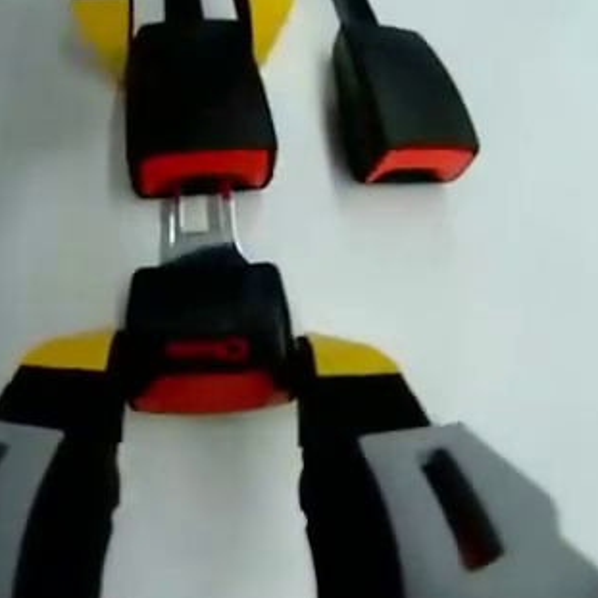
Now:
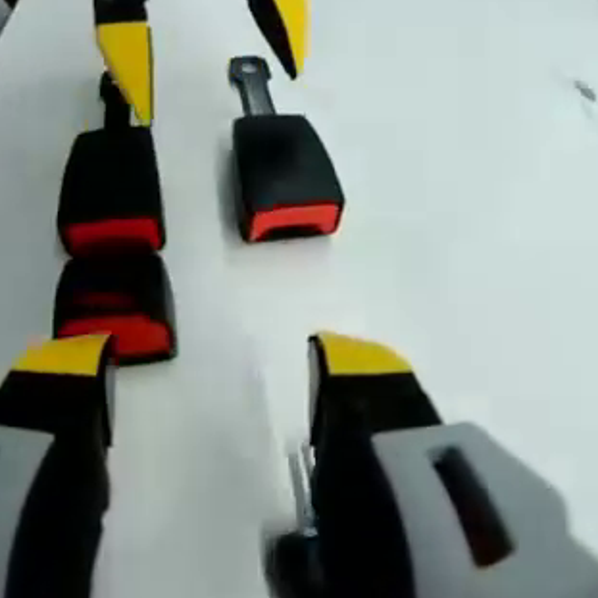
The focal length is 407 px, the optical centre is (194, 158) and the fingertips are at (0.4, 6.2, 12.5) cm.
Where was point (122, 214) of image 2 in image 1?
[213, 143]
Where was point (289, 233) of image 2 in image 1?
[409, 177]
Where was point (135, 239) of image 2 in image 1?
[231, 175]
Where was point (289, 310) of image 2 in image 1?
[403, 272]
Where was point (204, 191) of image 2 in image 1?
[306, 114]
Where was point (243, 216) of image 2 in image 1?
[361, 152]
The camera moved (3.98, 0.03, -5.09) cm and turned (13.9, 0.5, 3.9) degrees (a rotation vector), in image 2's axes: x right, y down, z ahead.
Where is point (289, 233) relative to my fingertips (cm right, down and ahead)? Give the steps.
In image 1: (409, 177)
Lens distortion: too large to triangulate
Estimated depth ≈ 19.4 cm
Right of the camera ≈ 4.7 cm
Down from the camera ≈ 3.7 cm
Offset = (right, down, depth) − fingertips = (4.7, 3.7, 19.4) − (0.4, 6.2, 12.5) = (4.3, -2.5, 6.9) cm
Between the fingers? no
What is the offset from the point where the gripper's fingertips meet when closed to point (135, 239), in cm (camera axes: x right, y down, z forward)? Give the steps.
In image 1: (231, 175)
Lens distortion: small
With the camera's turn undone = (231, 175) rotated by (-13.9, -0.5, -3.9) degrees = (233, 274)
Shift in x = 233 − 135 = 98 px
Pixels from centre = 233 − 194 = 39 px
Depth = (focal length × move right − pixels from centre × move ahead) ÷ shift = (407 × 3.98 − 39 × (-5.09)) ÷ 98 = (1619.86 − (-198.51)) ÷ 98 = 1818.37 ÷ 98 = 18.6 cm
Right of the camera = (x − centre x) × depth ÷ focal length = (135 − 194) × 18.6 ÷ 407 = -2.7 cm
Down from the camera = (y − centre y) × depth ÷ focal length = (239 − 158) × 18.6 ÷ 407 = 3.7 cm
Offset = (right, down, depth) − fingertips = (-2.7, 3.7, 18.6) − (0.4, 6.2, 12.5) = (-3.1, -2.5, 6.1) cm
Between the fingers? no
